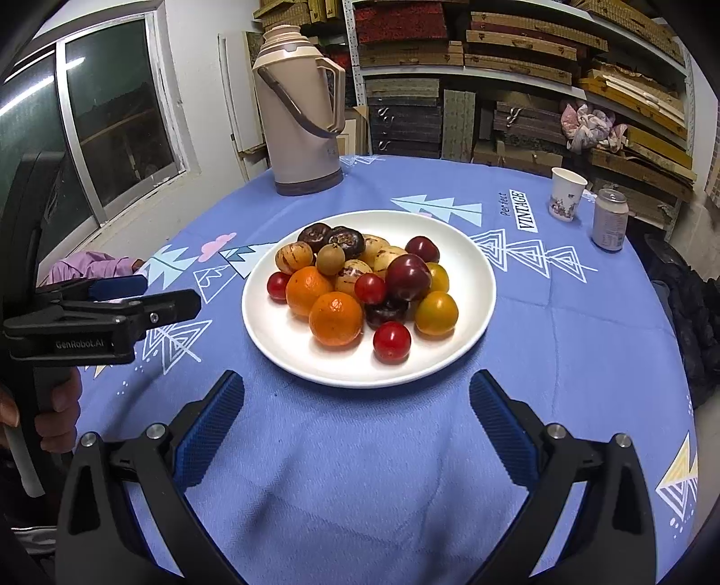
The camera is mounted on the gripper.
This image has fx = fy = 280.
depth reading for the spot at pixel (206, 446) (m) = 0.075
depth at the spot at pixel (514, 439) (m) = 0.072
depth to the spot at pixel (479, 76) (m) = 0.888
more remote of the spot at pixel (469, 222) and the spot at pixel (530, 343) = spot at pixel (469, 222)
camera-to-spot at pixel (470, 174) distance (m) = 0.550
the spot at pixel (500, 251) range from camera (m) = 0.337
